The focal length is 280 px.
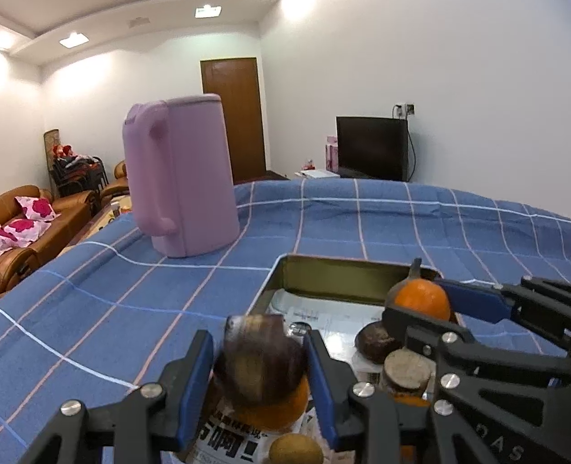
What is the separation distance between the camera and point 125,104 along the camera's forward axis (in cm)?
329.9

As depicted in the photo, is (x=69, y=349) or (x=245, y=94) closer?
(x=69, y=349)

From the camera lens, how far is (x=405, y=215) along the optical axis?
40.8 cm

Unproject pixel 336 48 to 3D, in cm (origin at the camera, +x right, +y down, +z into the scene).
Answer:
(48.8, -165.5, 204.7)

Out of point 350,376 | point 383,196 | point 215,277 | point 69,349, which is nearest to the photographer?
point 350,376

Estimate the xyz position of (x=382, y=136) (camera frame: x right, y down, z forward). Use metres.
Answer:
(0.633, -0.630, 1.651)

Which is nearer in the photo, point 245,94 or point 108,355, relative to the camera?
point 108,355

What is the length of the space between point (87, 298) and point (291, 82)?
135.96 inches

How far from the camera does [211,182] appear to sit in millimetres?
357

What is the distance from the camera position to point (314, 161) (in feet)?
9.891

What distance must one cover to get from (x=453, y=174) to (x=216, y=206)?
1455 mm

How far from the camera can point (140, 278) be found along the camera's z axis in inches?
11.88

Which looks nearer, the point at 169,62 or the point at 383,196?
the point at 383,196

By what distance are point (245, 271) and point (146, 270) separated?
0.134 metres

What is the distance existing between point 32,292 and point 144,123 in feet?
0.793

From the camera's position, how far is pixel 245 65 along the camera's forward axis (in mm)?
3795

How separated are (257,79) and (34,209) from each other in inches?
141.67

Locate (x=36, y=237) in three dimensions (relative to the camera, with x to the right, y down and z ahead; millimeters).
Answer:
(-2004, -37, 1568)

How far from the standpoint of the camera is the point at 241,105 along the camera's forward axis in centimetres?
400.6

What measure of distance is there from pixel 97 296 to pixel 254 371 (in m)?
0.265

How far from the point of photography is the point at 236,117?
4039mm

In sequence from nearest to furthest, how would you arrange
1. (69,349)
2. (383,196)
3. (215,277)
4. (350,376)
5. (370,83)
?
(350,376) → (69,349) → (215,277) → (383,196) → (370,83)

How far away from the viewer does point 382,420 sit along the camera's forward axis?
59 mm
